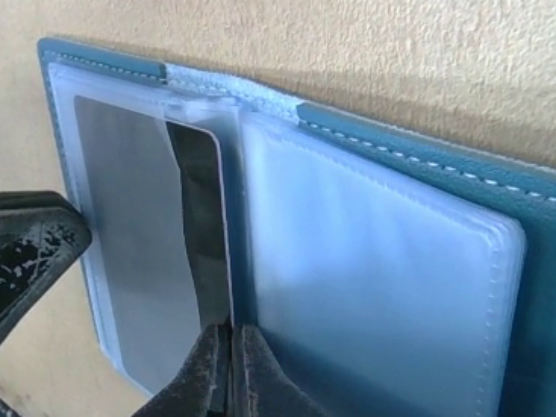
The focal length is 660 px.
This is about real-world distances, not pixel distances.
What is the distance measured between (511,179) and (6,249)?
0.120 m

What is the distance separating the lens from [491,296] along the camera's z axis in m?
0.093

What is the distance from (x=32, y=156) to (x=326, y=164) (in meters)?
0.138

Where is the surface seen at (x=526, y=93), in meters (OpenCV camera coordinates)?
(0.034, -0.015, 0.093)

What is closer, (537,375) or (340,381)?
(537,375)

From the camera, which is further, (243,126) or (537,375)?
(243,126)

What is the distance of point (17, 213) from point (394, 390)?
0.101m

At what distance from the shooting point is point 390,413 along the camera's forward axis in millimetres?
115

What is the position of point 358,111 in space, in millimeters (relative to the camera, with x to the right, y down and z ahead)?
(13, -16, 114)

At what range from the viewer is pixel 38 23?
0.180 m

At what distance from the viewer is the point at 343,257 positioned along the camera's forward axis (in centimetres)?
11.3

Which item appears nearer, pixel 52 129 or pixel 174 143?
pixel 174 143

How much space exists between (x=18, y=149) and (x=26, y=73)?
3.3 cm

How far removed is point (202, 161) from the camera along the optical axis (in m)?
0.133

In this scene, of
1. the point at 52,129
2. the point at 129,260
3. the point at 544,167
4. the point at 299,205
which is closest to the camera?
the point at 544,167

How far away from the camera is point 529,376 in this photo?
0.097 meters

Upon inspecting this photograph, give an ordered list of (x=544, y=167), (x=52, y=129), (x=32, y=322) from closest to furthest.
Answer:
(x=544, y=167) → (x=52, y=129) → (x=32, y=322)

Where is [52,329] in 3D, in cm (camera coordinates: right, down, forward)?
(-9.3, 5.0, 26.3)

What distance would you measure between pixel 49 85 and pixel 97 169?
0.029 meters

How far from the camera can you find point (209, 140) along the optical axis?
5.08 inches

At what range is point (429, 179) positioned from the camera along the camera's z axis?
10.0 centimetres

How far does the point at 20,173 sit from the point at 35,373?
120 mm

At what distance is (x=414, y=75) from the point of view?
104mm
